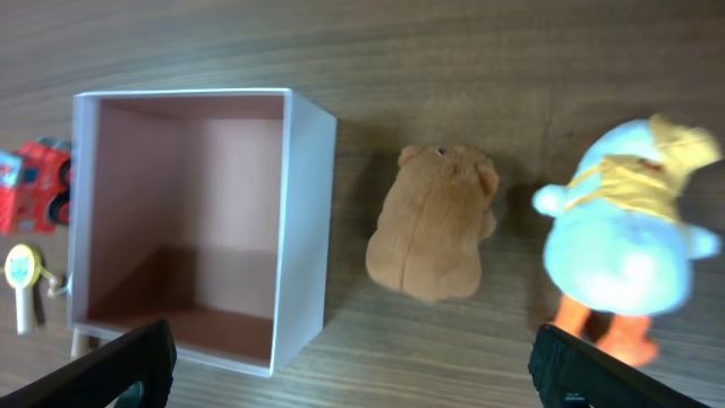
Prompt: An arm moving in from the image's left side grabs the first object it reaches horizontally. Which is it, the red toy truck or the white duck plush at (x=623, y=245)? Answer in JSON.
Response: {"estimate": "the red toy truck"}

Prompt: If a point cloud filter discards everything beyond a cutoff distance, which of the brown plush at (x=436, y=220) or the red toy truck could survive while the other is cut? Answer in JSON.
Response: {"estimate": "the brown plush"}

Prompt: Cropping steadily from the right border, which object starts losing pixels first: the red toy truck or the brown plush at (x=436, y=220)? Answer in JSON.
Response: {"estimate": "the brown plush"}

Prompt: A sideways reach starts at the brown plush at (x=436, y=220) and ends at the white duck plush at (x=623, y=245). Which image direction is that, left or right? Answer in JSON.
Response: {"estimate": "right"}

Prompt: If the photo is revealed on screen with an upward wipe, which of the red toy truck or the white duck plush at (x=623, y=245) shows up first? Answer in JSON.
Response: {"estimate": "the white duck plush"}

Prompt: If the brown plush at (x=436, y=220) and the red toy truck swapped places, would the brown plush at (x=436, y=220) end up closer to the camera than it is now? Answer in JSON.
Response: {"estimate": "no"}

